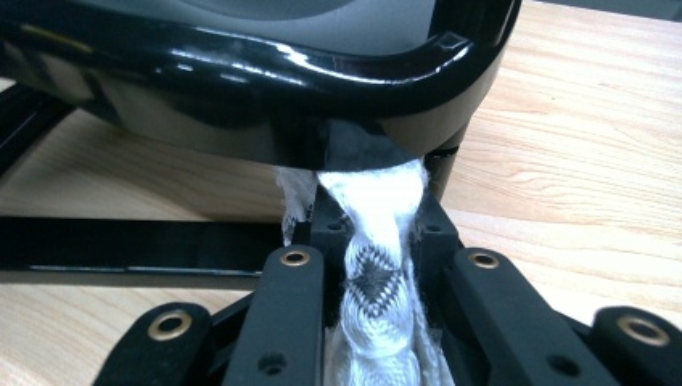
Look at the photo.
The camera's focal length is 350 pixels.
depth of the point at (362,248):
7.7 centimetres.
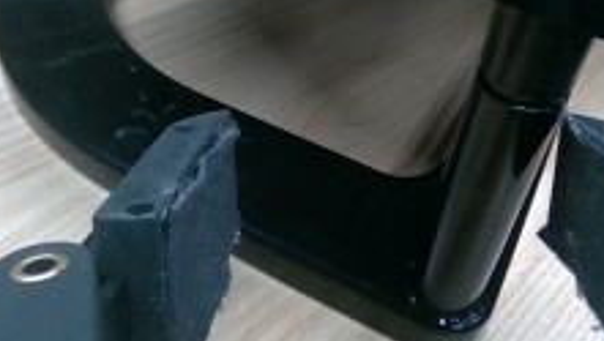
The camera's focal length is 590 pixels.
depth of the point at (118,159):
17.2 centimetres.
